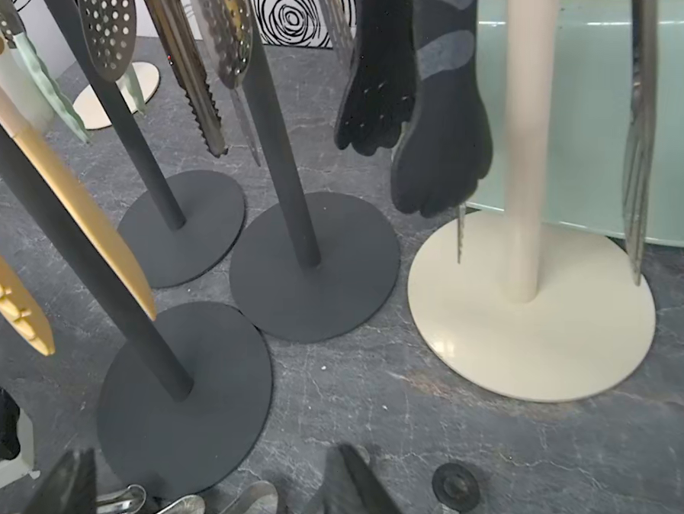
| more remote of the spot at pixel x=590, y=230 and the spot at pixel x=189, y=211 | the spot at pixel x=189, y=211 |
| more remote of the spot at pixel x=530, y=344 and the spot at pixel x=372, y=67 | the spot at pixel x=530, y=344 |
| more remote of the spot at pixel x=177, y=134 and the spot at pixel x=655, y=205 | the spot at pixel x=177, y=134 |
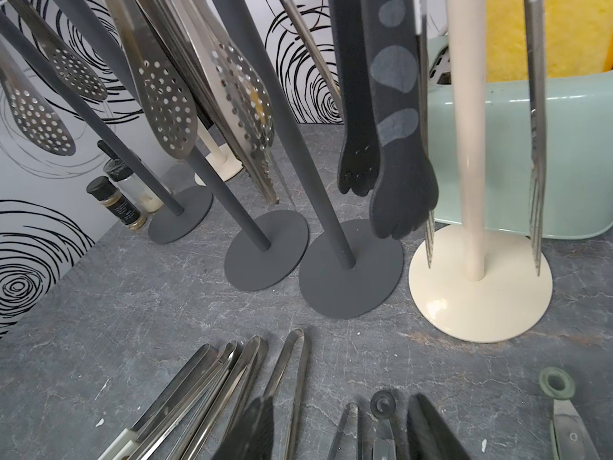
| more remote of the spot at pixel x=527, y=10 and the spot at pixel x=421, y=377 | the spot at pixel x=421, y=377 |
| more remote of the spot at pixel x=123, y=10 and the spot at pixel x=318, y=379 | the spot at pixel x=318, y=379 |
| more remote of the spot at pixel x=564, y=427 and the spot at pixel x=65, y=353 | the spot at pixel x=65, y=353 |
